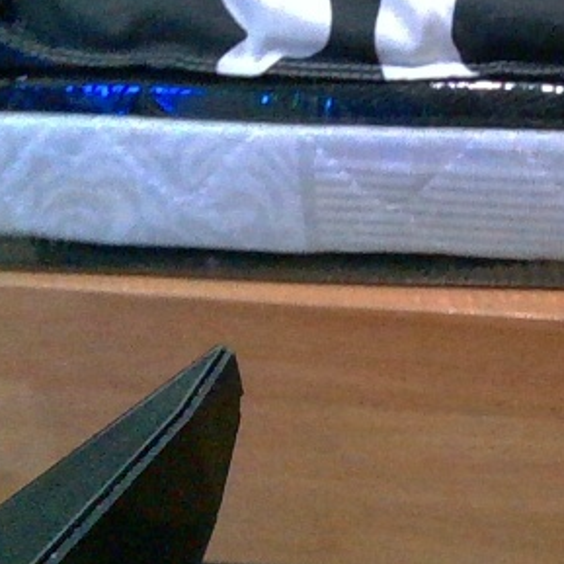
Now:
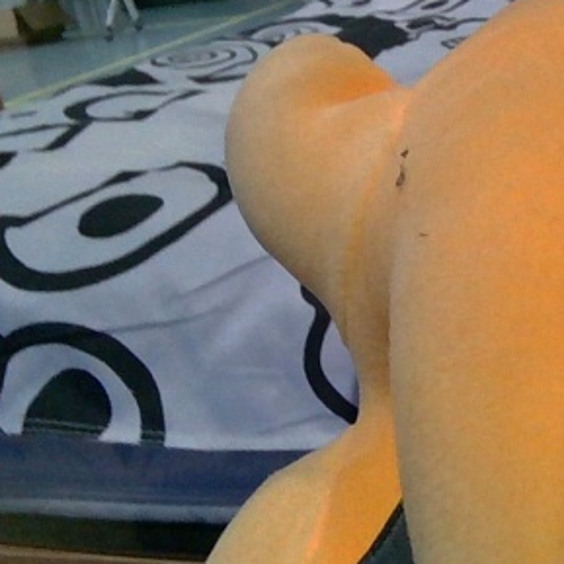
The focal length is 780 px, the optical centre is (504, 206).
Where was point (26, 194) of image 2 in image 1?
out of view
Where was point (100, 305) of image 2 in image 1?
out of view
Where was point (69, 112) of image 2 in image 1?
out of view
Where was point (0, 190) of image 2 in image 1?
out of view
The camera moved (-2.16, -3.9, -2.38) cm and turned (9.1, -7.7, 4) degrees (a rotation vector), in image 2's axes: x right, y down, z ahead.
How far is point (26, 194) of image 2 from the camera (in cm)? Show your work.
In image 1: out of view, so can't triangulate
Depth by eye ≈ 36.8 cm
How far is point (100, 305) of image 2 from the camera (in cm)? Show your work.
In image 1: out of view, so can't triangulate
Depth by eye ≈ 30.4 cm
